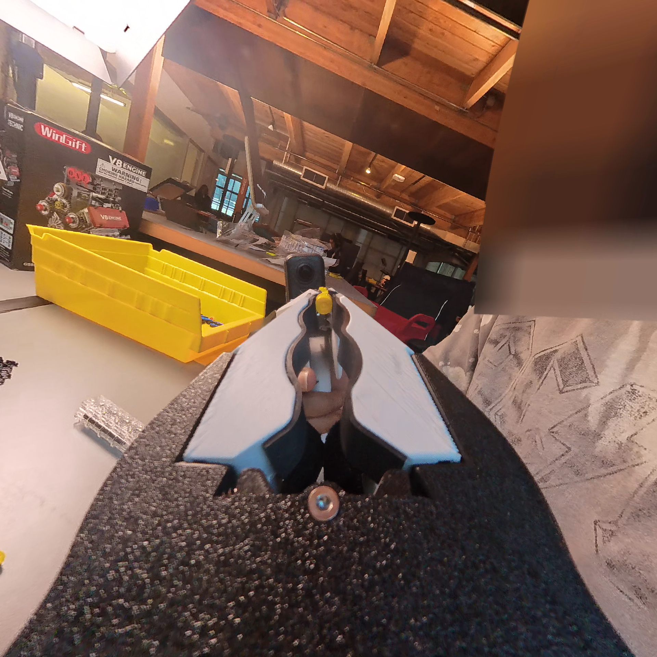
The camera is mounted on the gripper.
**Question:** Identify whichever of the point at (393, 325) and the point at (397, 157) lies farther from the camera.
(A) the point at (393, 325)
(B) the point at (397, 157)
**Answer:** (B) the point at (397, 157)

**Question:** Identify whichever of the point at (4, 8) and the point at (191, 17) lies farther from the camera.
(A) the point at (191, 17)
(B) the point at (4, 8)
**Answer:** (A) the point at (191, 17)

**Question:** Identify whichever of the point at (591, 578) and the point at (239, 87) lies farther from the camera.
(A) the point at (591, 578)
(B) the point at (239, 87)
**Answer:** (B) the point at (239, 87)

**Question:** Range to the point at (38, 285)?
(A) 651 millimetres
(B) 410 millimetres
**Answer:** (B) 410 millimetres

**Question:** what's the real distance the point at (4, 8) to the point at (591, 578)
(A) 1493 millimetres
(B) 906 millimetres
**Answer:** (B) 906 millimetres

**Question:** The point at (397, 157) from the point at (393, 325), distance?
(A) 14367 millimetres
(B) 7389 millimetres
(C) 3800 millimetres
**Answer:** (C) 3800 millimetres

